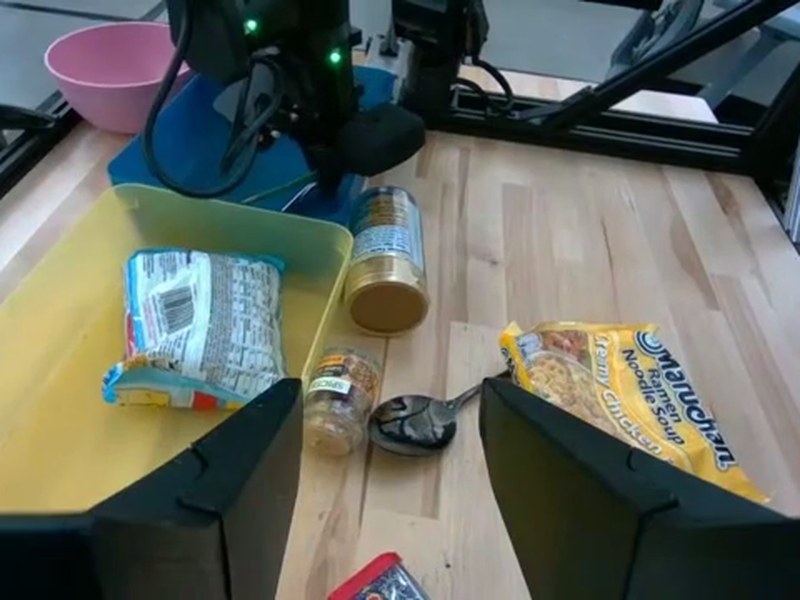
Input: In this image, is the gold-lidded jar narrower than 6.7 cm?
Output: Yes
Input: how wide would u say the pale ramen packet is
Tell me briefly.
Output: Just about 9.7 cm.
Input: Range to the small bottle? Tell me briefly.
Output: About 31.5 cm from the camera.
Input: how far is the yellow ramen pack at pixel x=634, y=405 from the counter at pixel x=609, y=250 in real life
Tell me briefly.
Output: About 20.2 cm.
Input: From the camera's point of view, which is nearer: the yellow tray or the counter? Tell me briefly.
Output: It looks like the yellow tray is nearer.
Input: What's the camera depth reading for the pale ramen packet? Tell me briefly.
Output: The camera is 32.3 cm from the pale ramen packet.
